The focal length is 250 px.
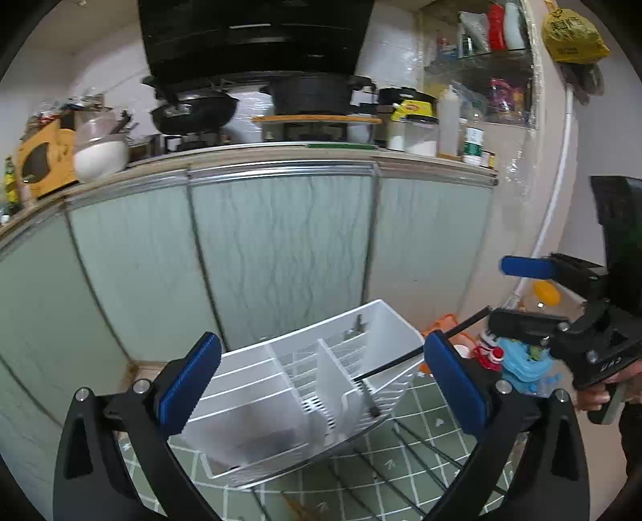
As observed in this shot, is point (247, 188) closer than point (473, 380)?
No

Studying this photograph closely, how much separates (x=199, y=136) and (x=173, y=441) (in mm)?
906

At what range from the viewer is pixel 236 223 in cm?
57.0

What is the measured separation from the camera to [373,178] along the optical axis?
0.57m

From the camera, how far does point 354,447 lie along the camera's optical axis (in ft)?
0.90

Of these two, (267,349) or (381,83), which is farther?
(381,83)

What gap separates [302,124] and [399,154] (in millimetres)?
400

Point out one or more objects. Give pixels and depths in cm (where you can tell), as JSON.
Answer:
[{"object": "green checked mat", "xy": [441, 405]}, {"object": "white caddy", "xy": [384, 321], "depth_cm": 27.0}]

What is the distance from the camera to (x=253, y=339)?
0.77 metres

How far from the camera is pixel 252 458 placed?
0.20 meters

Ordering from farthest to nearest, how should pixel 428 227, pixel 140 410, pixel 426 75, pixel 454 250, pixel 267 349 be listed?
pixel 426 75, pixel 454 250, pixel 428 227, pixel 267 349, pixel 140 410

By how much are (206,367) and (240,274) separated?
1.893 feet

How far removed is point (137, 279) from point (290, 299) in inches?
18.66

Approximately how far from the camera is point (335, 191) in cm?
57.5

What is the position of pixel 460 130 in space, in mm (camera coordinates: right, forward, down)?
(465, 632, -459)

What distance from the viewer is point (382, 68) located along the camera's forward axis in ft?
2.86

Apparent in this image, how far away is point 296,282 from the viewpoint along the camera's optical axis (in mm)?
686

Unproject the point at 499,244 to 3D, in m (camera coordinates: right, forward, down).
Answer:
(0.589, 0.657, -0.075)
